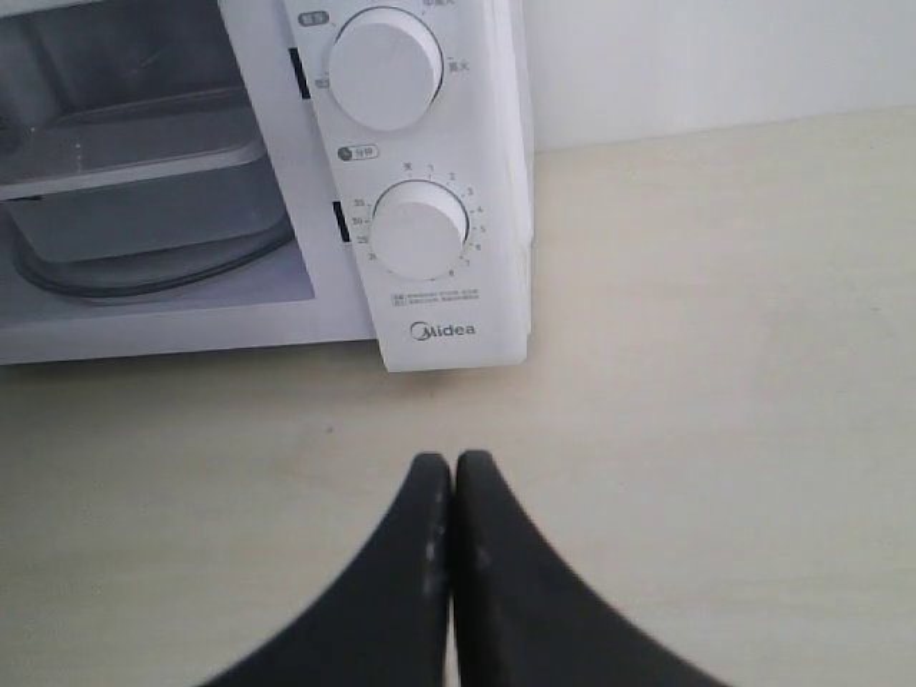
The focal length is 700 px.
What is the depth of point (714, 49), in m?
0.609
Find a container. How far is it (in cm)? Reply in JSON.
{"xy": [136, 193], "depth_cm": 47.3}
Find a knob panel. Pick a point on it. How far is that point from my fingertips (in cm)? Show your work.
Where the fingertips would meet: pixel (452, 502), depth ≈ 12.0 cm
Knob panel: pixel (415, 229), depth ≈ 32.6 cm
Ahead = object depth - fingertip depth = 32.6 - 12.0 = 20.6 cm
Right of the fingertips ≈ -1.8 cm
Down from the fingertips ≈ -7.1 cm
Total distance = √(ahead² + right² + down²) = √(20.6² + (-1.8)² + (-7.1)²) = 21.9 cm
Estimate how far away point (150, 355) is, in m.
0.495
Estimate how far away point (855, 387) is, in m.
0.366
